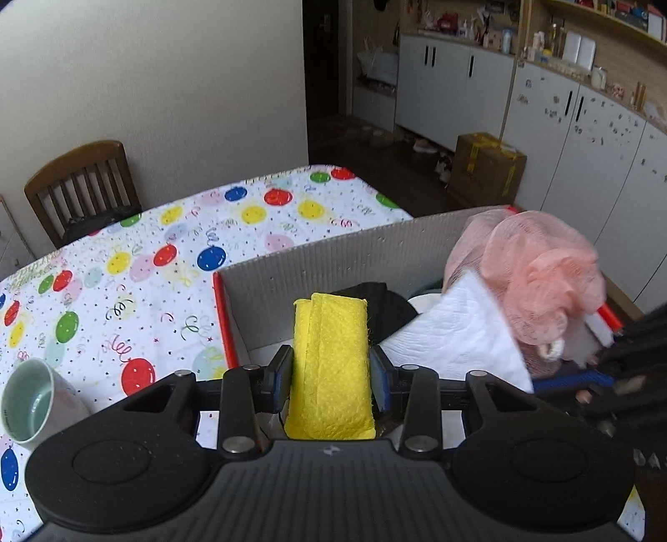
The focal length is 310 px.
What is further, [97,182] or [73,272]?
[97,182]

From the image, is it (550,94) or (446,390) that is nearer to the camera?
(446,390)

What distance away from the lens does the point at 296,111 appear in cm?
115.7

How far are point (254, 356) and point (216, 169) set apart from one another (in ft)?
3.49

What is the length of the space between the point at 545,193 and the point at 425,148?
1.10m

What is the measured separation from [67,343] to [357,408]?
373 mm

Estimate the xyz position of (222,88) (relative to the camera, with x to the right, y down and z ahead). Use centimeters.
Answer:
(-39.1, -68.8, 93.8)

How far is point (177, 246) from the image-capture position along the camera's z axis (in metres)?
0.40

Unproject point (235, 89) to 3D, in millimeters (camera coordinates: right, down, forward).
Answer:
(-349, -694, 968)

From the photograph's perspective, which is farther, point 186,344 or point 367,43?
point 367,43

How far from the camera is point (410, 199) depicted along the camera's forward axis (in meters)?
1.85

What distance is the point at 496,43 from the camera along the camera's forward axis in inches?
53.67

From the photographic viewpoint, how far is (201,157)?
1.07 m

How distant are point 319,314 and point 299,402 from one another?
5.1cm

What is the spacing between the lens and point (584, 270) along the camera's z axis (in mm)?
134

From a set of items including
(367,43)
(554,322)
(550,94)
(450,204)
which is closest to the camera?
(554,322)

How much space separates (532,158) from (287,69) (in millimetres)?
1425

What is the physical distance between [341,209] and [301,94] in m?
0.94

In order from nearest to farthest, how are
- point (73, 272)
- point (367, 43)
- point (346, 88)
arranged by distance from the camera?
point (73, 272), point (367, 43), point (346, 88)

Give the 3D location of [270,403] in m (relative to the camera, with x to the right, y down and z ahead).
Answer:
(-0.021, 0.044, 0.102)

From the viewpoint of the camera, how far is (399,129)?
2438 mm

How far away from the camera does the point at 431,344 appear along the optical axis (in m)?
0.16

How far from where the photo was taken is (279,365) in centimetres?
12.2
